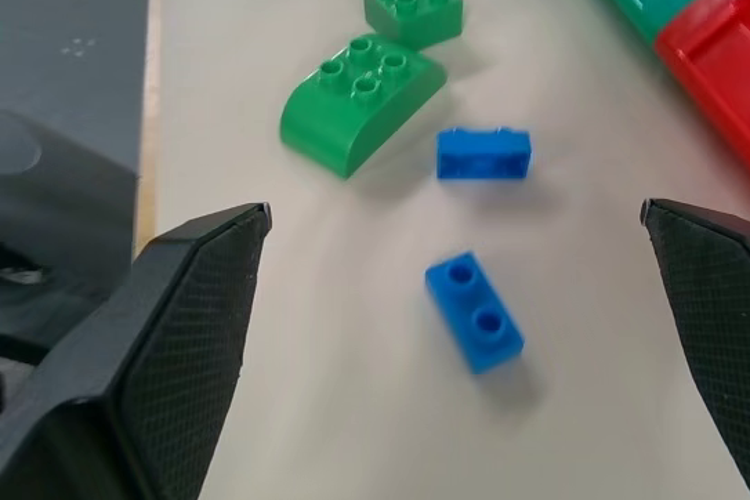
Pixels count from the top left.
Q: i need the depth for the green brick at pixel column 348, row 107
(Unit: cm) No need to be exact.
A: Approximately 19 cm
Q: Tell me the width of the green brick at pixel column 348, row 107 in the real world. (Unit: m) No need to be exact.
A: Approximately 0.04 m
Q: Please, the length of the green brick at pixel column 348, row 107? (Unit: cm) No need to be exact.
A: Approximately 5 cm
